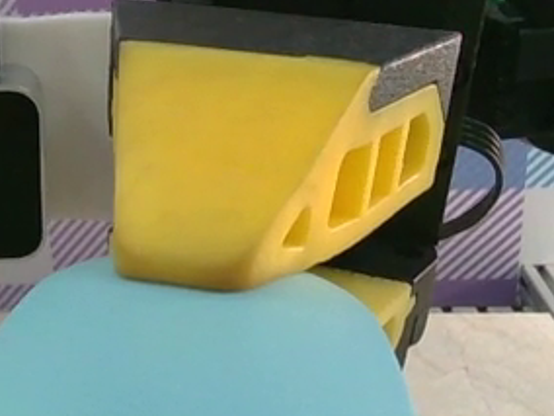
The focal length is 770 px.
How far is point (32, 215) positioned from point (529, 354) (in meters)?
0.508

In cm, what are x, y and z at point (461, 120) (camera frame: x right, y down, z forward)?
(3.2, -1.6, 14.1)

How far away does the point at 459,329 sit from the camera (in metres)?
0.631

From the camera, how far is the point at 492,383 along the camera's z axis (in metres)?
0.563

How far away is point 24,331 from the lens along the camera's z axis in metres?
0.069

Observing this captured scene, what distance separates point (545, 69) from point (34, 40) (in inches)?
5.59

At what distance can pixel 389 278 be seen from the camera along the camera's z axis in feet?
0.485

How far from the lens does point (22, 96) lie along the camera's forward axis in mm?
152

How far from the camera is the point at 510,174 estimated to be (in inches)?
27.62

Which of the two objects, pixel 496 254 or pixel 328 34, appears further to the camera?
pixel 496 254

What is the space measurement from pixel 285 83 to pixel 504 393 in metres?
0.506

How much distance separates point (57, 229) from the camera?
724 millimetres

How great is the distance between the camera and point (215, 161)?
0.087 m

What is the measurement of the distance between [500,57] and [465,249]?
51.9 cm

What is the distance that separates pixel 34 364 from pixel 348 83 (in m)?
0.050

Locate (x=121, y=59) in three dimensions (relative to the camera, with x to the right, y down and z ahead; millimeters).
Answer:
(-20, -19, 96)

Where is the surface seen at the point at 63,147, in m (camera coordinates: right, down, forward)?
(-0.050, -0.014, 0.173)

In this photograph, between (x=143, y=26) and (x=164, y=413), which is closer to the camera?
(x=164, y=413)

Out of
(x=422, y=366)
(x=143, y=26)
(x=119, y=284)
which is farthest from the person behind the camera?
(x=422, y=366)

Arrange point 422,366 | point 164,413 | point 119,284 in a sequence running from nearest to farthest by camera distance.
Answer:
1. point 164,413
2. point 119,284
3. point 422,366

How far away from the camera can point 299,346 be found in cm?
7.2

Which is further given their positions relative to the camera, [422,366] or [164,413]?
[422,366]
